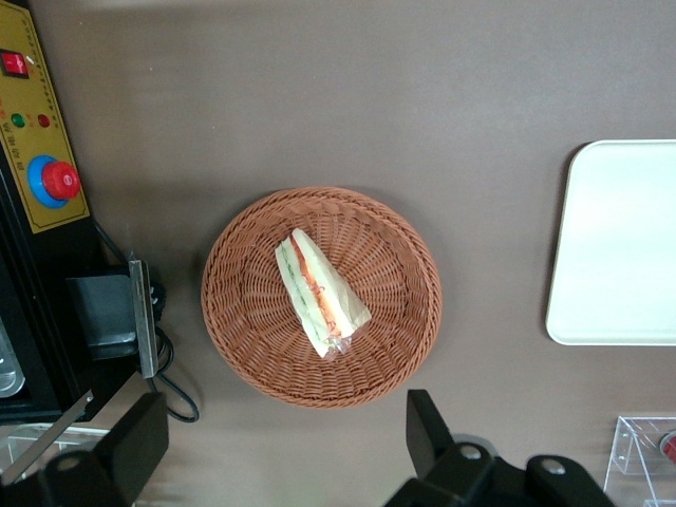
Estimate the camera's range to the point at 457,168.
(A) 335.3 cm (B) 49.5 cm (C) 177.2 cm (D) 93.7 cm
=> B
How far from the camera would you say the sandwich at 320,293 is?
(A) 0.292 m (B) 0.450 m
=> B
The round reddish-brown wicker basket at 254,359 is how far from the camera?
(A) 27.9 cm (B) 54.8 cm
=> B
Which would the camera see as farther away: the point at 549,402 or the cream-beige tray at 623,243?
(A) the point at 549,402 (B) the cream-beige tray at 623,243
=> A
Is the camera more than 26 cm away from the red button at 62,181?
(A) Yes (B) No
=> A
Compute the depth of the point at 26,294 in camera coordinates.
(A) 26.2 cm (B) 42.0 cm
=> B
